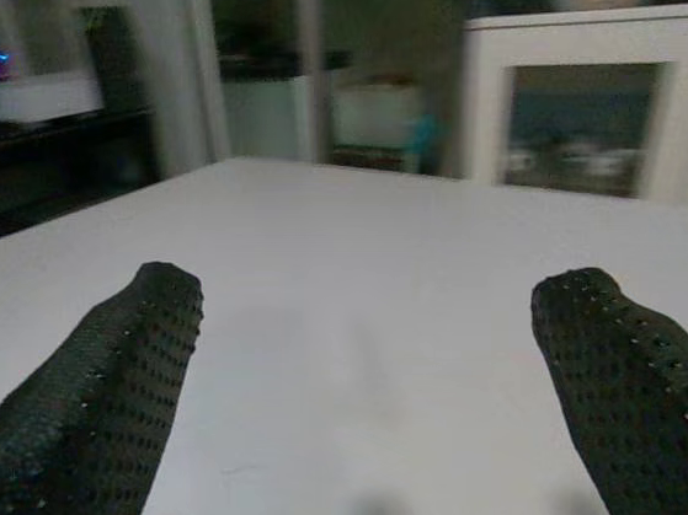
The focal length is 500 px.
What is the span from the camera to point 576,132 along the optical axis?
0.84 metres

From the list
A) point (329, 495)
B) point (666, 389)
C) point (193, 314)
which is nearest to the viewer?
point (666, 389)

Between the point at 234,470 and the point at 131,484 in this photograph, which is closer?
the point at 131,484

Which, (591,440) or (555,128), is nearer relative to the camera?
(591,440)

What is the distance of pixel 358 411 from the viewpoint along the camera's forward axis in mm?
267

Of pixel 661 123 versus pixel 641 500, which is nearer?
pixel 641 500

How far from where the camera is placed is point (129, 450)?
0.07m

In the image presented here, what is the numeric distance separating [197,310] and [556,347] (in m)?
0.07

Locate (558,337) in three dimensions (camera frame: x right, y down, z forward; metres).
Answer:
(0.040, 0.015, 0.094)

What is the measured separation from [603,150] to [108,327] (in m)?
0.92

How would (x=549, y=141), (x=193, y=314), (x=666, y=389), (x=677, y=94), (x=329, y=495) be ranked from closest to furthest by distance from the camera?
1. (x=666, y=389)
2. (x=193, y=314)
3. (x=329, y=495)
4. (x=677, y=94)
5. (x=549, y=141)

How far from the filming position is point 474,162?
910 mm

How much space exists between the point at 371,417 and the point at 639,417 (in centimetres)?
20.3

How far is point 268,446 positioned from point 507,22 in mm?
803

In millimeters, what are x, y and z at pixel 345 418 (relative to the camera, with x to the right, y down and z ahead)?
(1, 84, 262)

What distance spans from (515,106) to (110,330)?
35.19 inches

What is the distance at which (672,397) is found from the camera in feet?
0.21

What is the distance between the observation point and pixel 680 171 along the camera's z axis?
2.590 ft

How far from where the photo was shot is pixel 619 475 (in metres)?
0.08

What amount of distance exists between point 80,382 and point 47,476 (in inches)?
0.45

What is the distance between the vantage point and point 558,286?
95 mm

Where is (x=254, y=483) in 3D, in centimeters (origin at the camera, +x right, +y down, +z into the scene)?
(-4.1, 10.3, 22.8)

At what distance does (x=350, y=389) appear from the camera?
0.28m
